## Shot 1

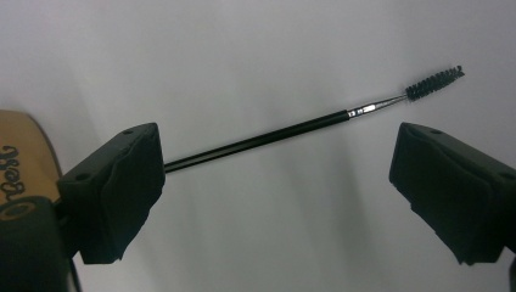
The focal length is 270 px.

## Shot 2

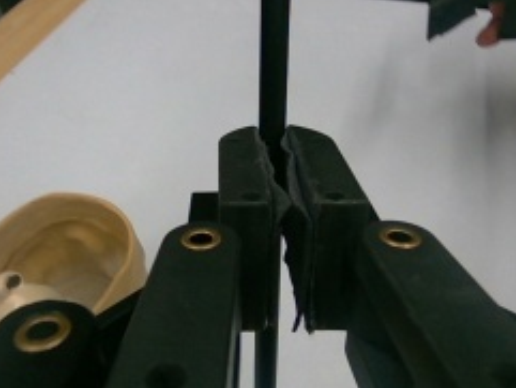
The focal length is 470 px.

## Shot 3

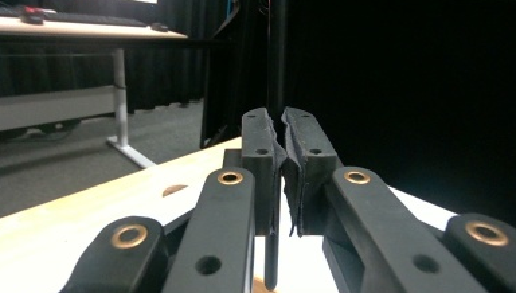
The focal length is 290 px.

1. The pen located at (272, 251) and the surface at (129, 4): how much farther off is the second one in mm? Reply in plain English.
1819 millimeters.
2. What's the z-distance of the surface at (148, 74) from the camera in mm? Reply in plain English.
2162 millimeters or so.
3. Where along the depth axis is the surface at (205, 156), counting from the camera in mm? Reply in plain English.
It's about 516 millimeters away.
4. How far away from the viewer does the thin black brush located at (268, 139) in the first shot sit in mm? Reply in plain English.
The depth is 150 millimeters.
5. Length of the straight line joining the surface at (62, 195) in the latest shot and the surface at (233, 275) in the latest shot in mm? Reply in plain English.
approx 1540 millimeters
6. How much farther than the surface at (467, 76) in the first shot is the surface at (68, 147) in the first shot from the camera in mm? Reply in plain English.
35 millimeters.
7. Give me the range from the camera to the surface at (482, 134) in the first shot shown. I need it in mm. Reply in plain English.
Around 136 millimeters.
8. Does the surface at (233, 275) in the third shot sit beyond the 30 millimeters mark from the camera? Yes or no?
yes
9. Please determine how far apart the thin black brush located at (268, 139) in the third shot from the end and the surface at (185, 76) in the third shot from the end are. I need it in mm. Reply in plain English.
They're about 59 millimeters apart.
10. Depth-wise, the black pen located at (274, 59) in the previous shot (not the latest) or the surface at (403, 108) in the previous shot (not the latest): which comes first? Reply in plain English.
Going with the black pen located at (274, 59) in the previous shot (not the latest).
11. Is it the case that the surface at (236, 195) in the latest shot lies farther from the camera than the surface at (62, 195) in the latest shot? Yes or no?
no
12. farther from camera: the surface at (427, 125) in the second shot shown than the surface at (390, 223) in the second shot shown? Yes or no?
yes
